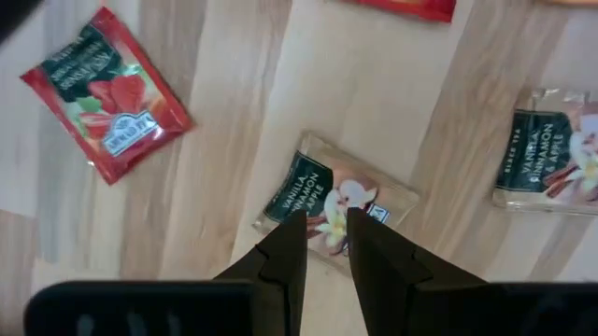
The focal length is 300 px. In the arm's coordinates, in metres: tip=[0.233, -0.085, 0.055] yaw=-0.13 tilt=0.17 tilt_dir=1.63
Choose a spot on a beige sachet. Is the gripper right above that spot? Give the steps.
Beige sachet: at (313, 187)
Where the gripper would land: (322, 183)
Gap right in the image ~ -0.006 m
Gap up in the image ~ -0.003 m
Image right, in the arm's axes = (cos(yaw), sin(yaw)) = (cos(-0.13), sin(-0.13)) = (0.992, -0.130)
Image up, in the arm's axes = (-sin(yaw), cos(yaw)) = (0.130, 0.992)
Move = gap right * image right + gap up * image up = -0.006 * (0.992, -0.130) + (-0.003) * (0.130, 0.992) = (-0.006, -0.002) m
New position = tip + move = (0.233, -0.085) + (-0.006, -0.002) = (0.227, -0.087) m
Distance to move = sqrt((-0.006)**2 + (-0.002)**2) = 0.006 m
Lined up (within 0.02 m)? 0.006 < 0.02, so yes
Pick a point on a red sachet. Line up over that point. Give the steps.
Red sachet: at (103, 93)
Where the gripper would land: (322, 183)
Gap right in the image ~ -0.122 m
Gap up in the image ~ 0.052 m
Image right, in the arm's axes = (cos(yaw), sin(yaw)) = (cos(-0.13), sin(-0.13)) = (0.992, -0.130)
Image up, in the arm's axes = (-sin(yaw), cos(yaw)) = (0.130, 0.992)
Move = gap right * image right + gap up * image up = -0.122 * (0.992, -0.130) + 0.052 * (0.130, 0.992) = (-0.114, 0.067) m
New position = tip + move = (0.233, -0.085) + (-0.114, 0.067) = (0.119, -0.018) m
Distance to move = sqrt((-0.114)**2 + 0.067**2) = 0.132 m
Lined up before moving (within 0.02 m)? 0.132 >= 0.02, so no
